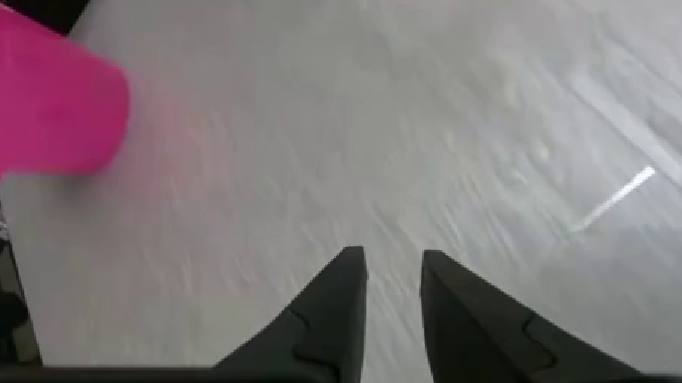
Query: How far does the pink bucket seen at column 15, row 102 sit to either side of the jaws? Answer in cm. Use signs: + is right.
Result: -24.3
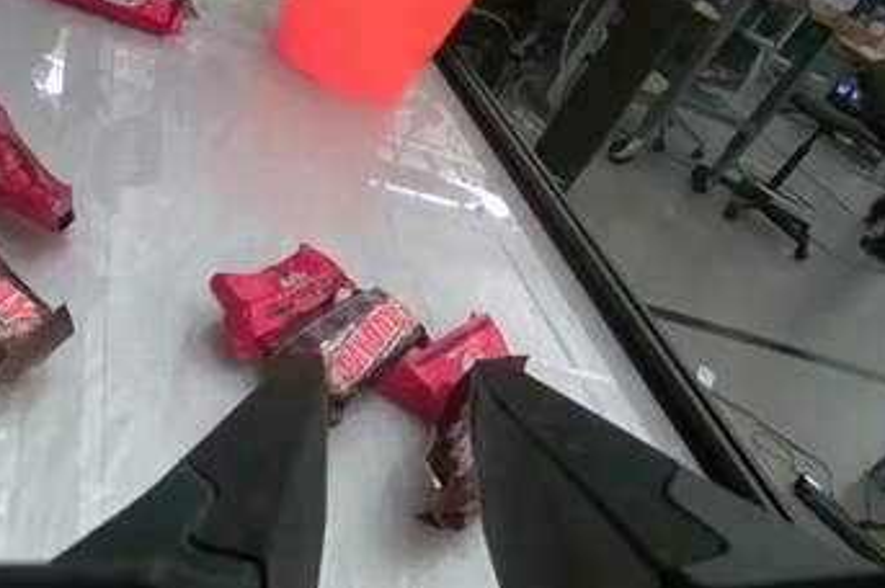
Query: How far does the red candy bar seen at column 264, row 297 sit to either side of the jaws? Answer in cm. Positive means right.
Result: -3.3
